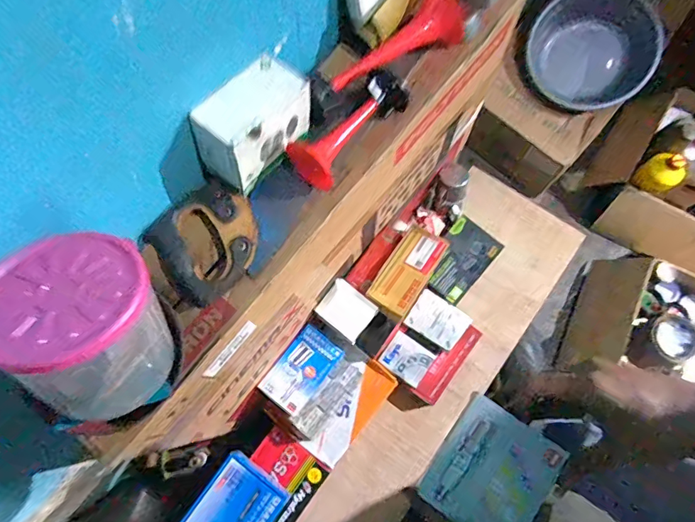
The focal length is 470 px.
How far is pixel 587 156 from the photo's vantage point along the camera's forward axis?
4.386ft

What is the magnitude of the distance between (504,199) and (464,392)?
455 mm

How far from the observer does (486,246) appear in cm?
107.4

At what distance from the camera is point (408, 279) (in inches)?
32.70

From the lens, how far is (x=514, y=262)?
1.083m

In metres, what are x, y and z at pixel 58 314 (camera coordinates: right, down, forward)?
(-0.215, 0.040, 0.348)

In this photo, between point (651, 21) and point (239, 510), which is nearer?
point (239, 510)

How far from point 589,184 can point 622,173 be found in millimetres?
90

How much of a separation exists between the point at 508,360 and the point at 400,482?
355 mm

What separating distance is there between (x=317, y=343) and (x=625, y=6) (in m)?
0.993

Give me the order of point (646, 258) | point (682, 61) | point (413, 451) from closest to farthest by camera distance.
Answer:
point (413, 451) < point (682, 61) < point (646, 258)

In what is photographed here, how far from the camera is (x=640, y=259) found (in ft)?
4.175

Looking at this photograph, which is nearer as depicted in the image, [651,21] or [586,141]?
[651,21]

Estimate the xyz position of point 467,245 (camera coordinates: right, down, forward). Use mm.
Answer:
(272, -36, 1066)

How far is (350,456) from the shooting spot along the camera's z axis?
103.0 centimetres

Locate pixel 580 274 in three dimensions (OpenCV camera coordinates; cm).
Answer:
(62.9, 3.6, 126.8)

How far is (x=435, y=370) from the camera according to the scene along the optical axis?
0.980m

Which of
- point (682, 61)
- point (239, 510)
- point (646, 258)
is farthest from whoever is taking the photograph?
point (646, 258)

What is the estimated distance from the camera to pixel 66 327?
34.5 centimetres

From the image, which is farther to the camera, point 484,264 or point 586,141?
point 586,141

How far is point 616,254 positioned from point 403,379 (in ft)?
2.449

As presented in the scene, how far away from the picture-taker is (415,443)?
3.354 ft

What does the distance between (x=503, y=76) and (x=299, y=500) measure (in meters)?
1.047
